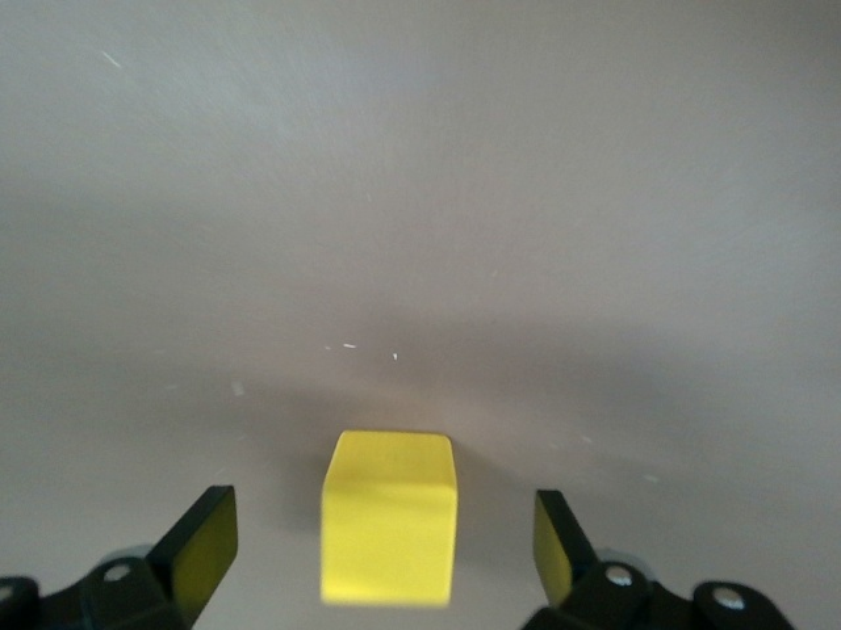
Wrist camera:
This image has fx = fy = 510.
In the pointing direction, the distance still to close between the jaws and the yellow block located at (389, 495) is 16 mm.
